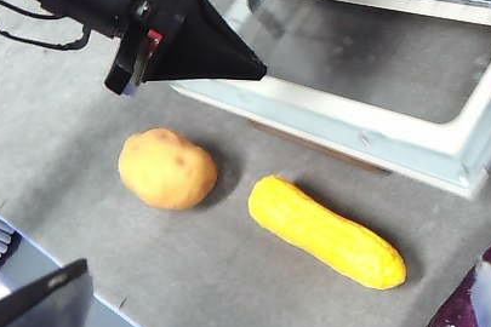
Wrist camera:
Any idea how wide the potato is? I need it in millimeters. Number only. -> 84
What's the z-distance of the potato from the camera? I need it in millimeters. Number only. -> 433
